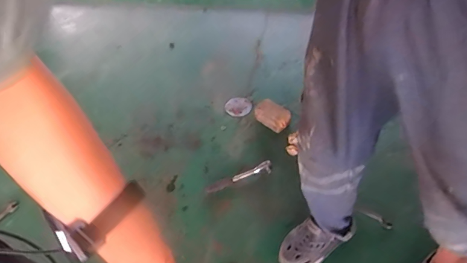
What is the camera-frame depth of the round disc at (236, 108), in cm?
164.7
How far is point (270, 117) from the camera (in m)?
1.515
